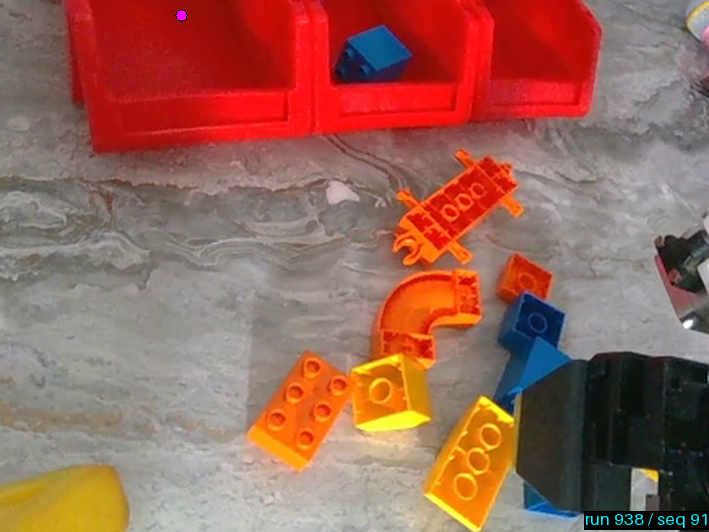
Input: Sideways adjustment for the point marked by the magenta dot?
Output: 0.172 meters to the left
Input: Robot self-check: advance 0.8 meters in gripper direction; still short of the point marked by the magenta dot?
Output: no
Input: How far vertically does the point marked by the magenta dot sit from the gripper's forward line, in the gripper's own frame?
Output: 0.037 meters up
